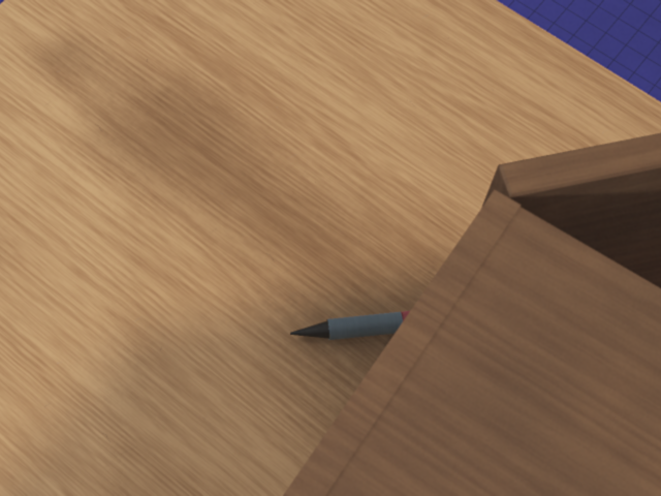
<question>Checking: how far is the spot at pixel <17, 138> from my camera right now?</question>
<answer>Looks like 774mm.</answer>
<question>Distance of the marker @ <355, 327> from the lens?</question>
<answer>The marker @ <355, 327> sits about 706mm away.</answer>
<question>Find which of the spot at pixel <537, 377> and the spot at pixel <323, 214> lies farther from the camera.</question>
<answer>The spot at pixel <323, 214> sits farther back.</answer>
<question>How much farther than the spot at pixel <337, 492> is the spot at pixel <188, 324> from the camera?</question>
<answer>Estimated 394mm.</answer>
